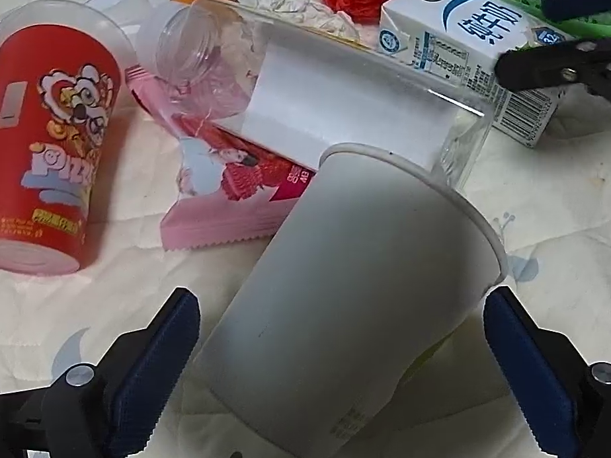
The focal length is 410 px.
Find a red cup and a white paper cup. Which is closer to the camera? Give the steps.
Red cup: pixel (62, 60), depth ≈ 14.7 cm
White paper cup: pixel (381, 260), depth ≈ 9.5 cm
Compare the depths: 9.5 < 14.7
Closer to the camera: white paper cup
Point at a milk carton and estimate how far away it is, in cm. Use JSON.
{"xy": [444, 27], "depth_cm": 19.2}
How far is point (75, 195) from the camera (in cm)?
14.5
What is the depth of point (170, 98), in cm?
17.5
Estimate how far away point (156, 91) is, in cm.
17.9
